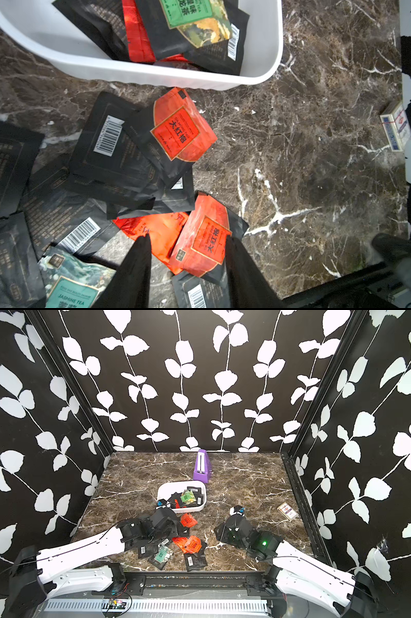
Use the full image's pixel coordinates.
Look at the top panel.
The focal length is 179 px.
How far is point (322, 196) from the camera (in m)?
0.309
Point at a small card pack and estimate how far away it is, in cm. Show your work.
Location: (395, 124)
Edge pixels: (389, 103), (403, 150)
Apparent size = sqrt((403 - 389)**2 + (150 - 103)**2) = 49 px
Real size ~ 10.3 cm
Depth = focal length * real size / apparent size = 179 * 10.3 / 49 = 37.6 cm
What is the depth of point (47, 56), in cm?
11.3
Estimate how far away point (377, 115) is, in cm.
39.4
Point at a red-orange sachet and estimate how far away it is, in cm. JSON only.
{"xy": [201, 246], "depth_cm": 20.4}
